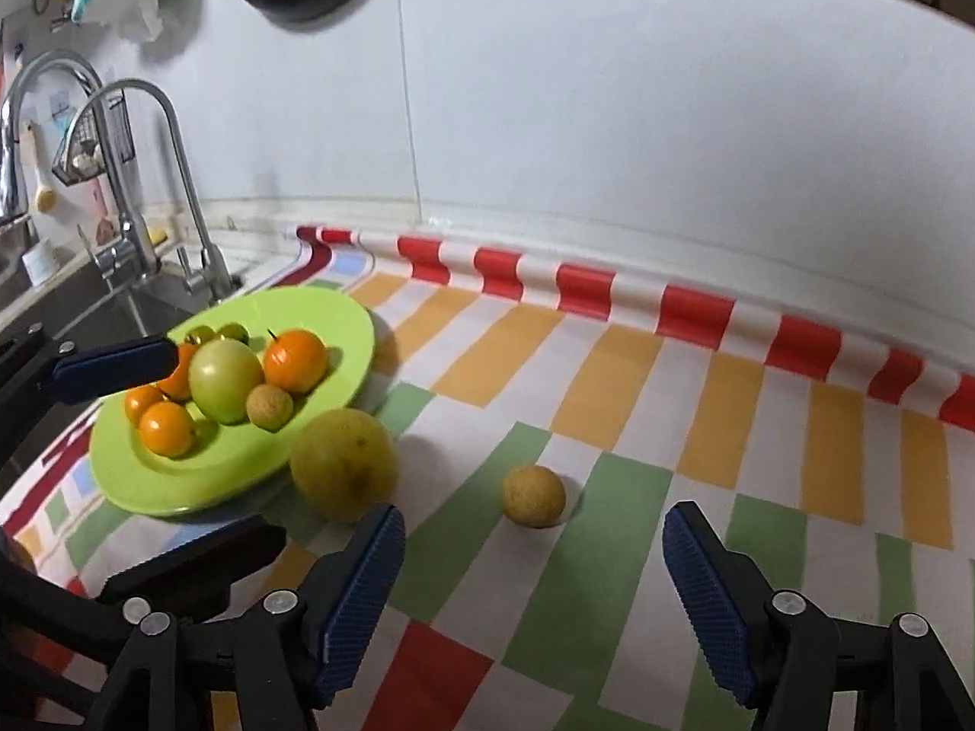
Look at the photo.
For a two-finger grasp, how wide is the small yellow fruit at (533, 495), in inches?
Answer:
1.1 inches.
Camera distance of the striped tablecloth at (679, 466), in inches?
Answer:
8.7 inches.
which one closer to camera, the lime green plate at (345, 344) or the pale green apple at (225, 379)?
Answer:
The pale green apple.
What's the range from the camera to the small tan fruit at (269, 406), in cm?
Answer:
22.6 centimeters.
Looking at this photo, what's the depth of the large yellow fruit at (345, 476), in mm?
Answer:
173 millimeters.
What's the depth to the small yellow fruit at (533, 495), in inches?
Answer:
7.4 inches.
